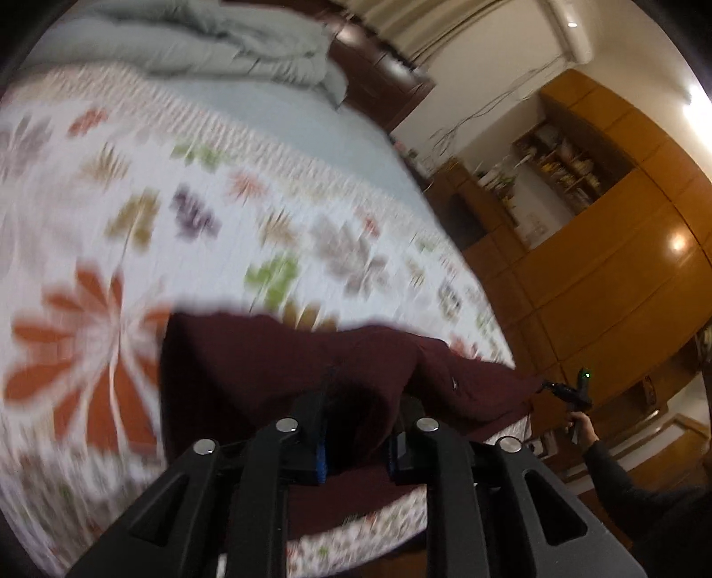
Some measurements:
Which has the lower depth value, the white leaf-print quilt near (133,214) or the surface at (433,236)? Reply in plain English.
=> The white leaf-print quilt near (133,214) is in front.
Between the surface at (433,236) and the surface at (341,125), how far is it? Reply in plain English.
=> ~66.4 cm
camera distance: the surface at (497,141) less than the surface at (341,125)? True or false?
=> false
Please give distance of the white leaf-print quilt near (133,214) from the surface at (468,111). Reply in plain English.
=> They're about 260.5 cm apart.
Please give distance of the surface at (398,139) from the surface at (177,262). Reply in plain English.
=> I get 229.7 cm.
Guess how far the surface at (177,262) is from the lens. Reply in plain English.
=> The camera is 22.3 cm from the surface at (177,262).
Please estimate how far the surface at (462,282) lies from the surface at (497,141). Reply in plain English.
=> ~229.7 cm
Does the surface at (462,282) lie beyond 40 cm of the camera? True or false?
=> true
